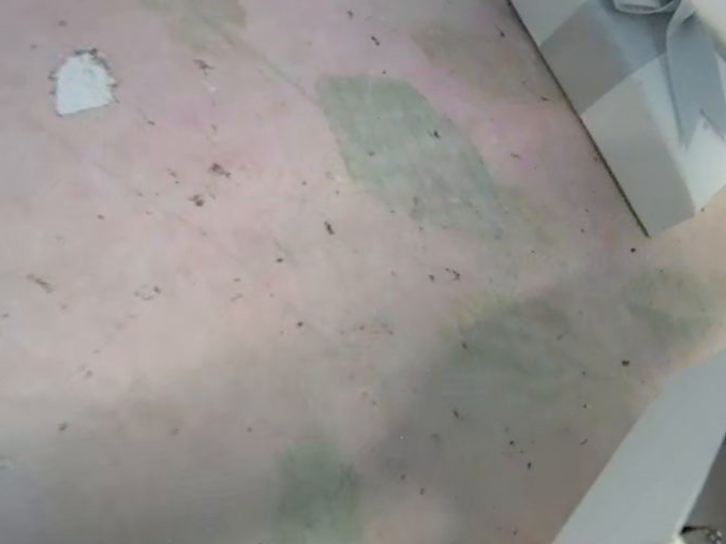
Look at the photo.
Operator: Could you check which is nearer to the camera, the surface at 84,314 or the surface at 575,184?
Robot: The surface at 84,314 is in front.
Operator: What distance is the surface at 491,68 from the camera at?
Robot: About 184 millimetres from the camera.
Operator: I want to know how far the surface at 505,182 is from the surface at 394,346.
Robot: The distance is about 50 millimetres.
